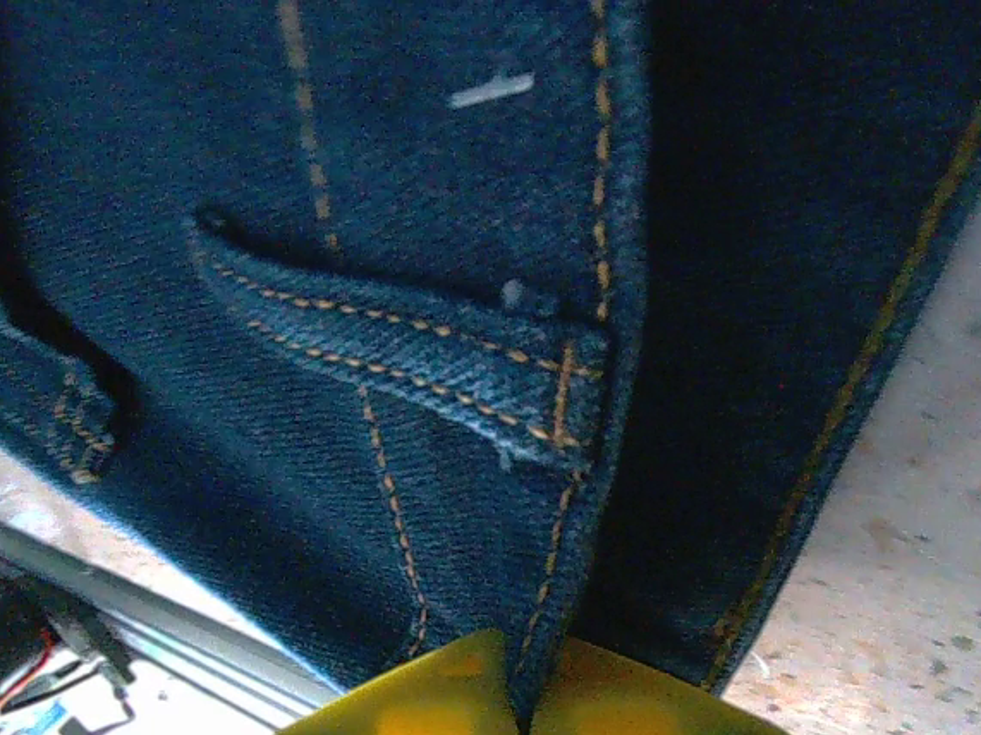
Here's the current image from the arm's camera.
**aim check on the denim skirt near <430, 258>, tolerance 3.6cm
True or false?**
false

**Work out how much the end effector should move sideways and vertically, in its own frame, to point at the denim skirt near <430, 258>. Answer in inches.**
0.5 left, 2.0 up

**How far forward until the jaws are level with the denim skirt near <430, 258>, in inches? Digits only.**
0.8

